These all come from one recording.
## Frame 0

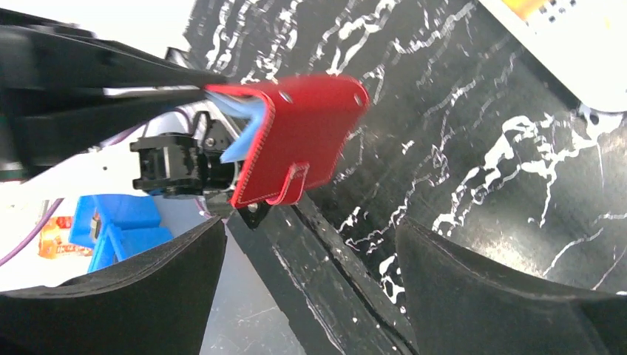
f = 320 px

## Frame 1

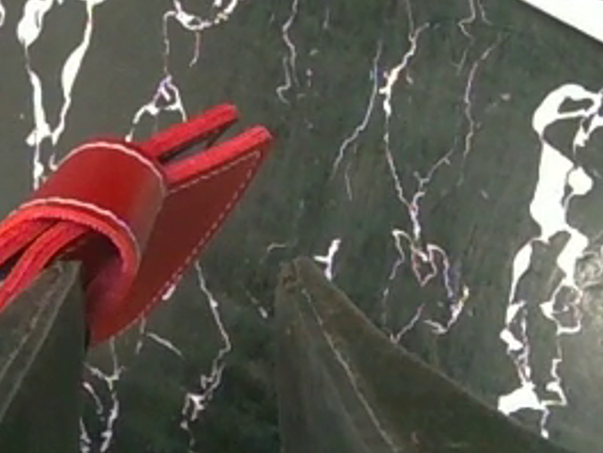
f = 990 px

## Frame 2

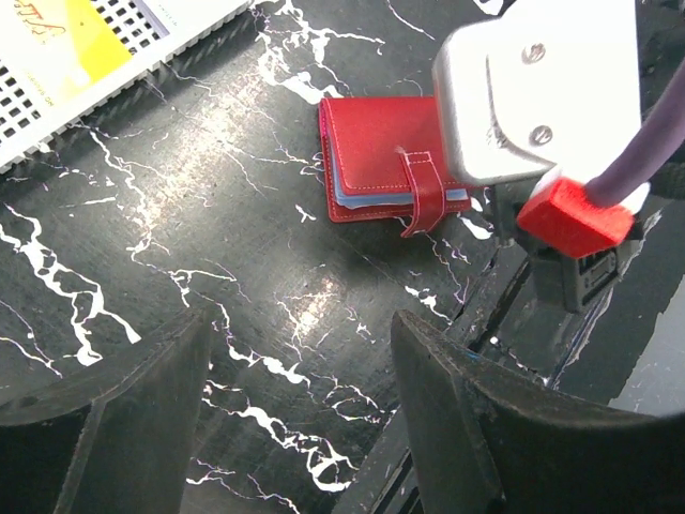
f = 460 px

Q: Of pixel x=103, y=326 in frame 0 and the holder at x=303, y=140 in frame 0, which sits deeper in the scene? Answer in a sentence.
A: The holder at x=303, y=140 in frame 0 is more distant.
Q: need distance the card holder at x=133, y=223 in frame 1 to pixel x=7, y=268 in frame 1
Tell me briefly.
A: Straight line: 2.1 centimeters.
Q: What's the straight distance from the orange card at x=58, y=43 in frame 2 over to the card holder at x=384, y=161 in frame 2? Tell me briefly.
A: Somewhere around 19.9 centimeters.
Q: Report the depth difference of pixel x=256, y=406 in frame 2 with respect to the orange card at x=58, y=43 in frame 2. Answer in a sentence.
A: It's 5.2 centimeters farther away.
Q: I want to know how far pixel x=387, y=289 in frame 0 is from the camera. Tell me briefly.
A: Roughly 34.5 centimeters.
